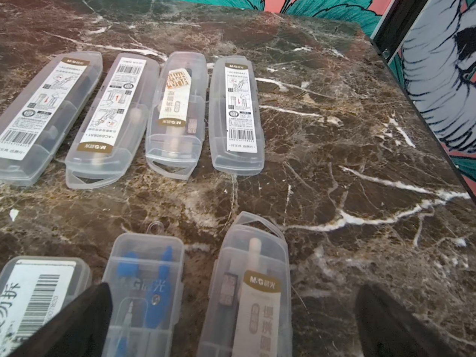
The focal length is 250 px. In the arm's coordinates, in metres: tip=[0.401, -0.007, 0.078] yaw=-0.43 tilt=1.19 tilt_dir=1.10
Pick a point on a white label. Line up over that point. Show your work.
White label: at (29, 303)
Going straight down, the gripper lands at: (220, 327)
Gap right in the image ≈ -0.097 m
Gap up in the image ≈ 0.005 m
Image right, in the arm's axes = (cos(yaw), sin(yaw)) = (cos(-0.43), sin(-0.43)) = (0.909, -0.417)
Image up, in the arm's axes = (-sin(yaw), cos(yaw)) = (0.417, 0.909)
Move = gap right * image right + gap up * image up = -0.097 * (0.909, -0.417) + 0.005 * (0.417, 0.909) = (-0.086, 0.045) m
Goal = tip + move = (0.401, -0.007) + (-0.086, 0.045) = (0.315, 0.038) m
Distance to move = sqrt((-0.086)^2 + 0.045^2) = 0.097 m
Lined up before moving (within 0.02 m)? 0.097 >= 0.02, so no
